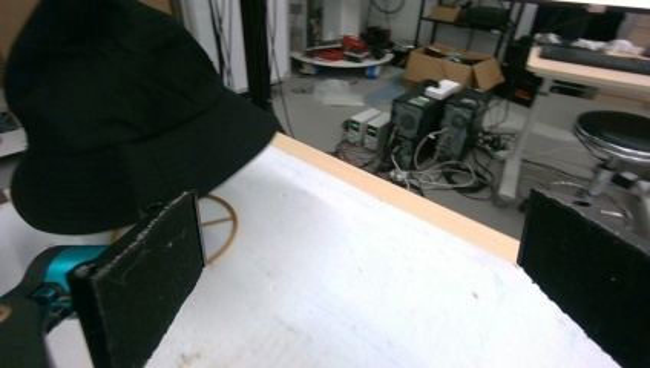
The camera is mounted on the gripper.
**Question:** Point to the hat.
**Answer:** [115, 115]

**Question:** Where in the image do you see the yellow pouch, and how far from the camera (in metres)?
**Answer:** I don't see a yellow pouch.

